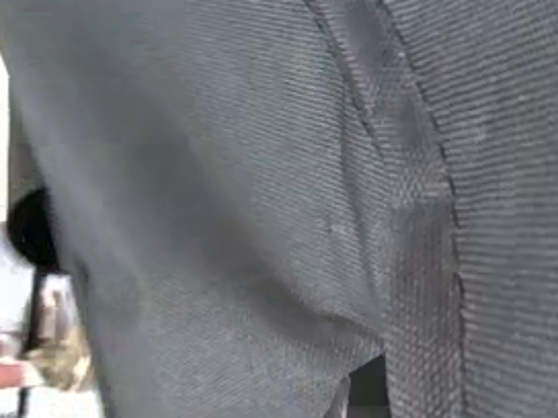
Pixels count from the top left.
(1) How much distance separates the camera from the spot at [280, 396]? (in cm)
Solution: 12.0 centimetres.
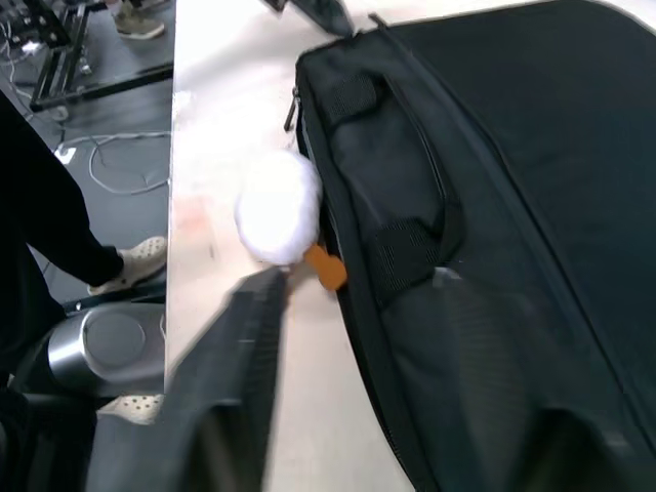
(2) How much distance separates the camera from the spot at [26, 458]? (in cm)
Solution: 30.5 centimetres.
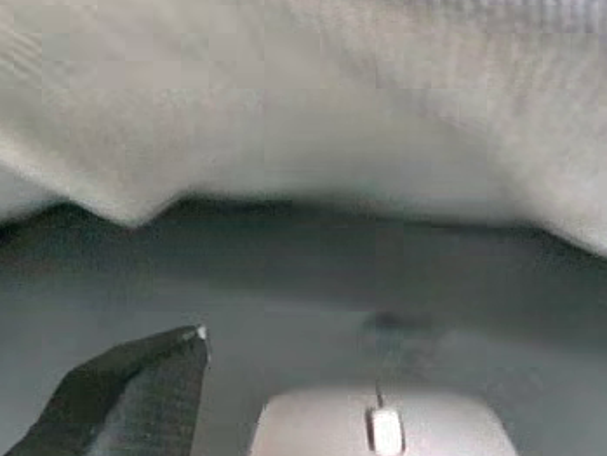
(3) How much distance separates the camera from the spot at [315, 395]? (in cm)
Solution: 13.8 centimetres.
